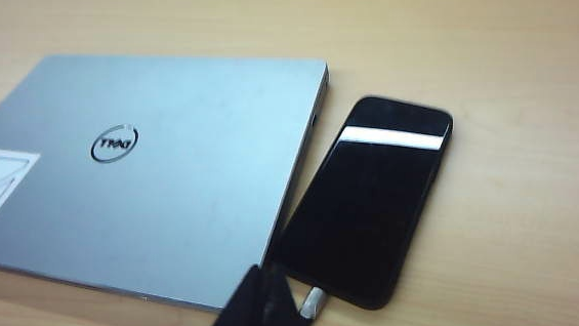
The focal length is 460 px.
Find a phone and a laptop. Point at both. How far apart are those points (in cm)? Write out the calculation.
Phone: pixel (345, 237), depth ≈ 30.3 cm
Laptop: pixel (153, 196), depth ≈ 34.6 cm
Offset in the image plane ≈ 14.1 cm
Depth offset = 34.6 - 30.3 = 4.3 cm
Total distance = sqrt(offset in the image plane^2 + depth offset^2) = sqrt(14.1^2 + 4.3^2) = 14.7 cm
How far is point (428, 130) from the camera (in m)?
0.35
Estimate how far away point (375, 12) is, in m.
0.49
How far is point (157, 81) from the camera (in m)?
0.44
